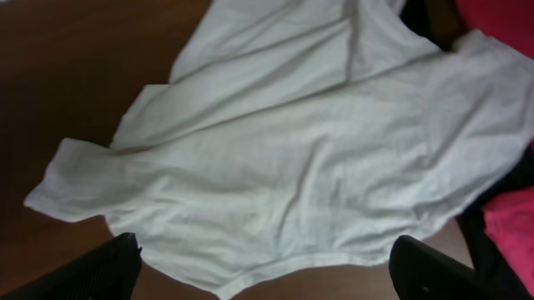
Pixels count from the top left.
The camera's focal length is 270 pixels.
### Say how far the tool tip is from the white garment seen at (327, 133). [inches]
Distance is 12.1 in.

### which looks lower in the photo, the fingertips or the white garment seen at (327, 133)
The fingertips are lower in the photo.

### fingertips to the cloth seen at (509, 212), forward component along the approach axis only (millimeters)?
Approximately 180 mm.

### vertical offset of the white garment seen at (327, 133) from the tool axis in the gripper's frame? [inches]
It's 2.7 in down in the gripper's frame.

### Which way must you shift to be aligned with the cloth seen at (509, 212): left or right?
Right!

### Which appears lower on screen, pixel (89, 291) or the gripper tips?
In the image, pixel (89, 291) appears lower than the gripper tips.

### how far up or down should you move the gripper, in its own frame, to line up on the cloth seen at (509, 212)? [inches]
It's 4.8 in down in the gripper's frame.

